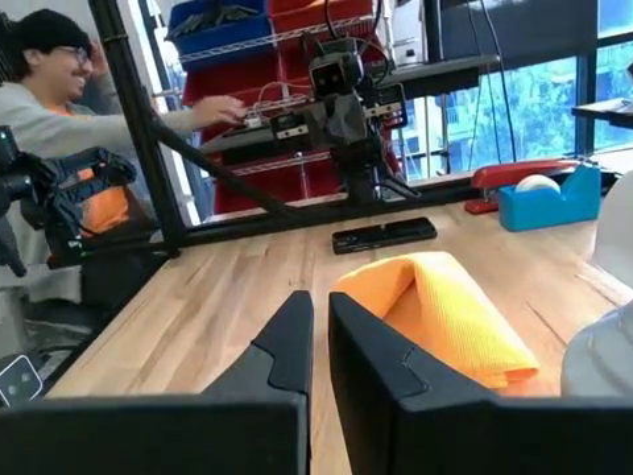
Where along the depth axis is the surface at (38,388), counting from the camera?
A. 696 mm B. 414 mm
B
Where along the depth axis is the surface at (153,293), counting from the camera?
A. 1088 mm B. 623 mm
B
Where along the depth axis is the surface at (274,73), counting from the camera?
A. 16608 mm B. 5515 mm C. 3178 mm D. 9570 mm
C
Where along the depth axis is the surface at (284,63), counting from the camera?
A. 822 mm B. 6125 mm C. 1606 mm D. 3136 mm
D
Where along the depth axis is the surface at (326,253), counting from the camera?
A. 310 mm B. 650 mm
B
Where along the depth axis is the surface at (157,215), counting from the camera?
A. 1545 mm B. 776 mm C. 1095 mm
B
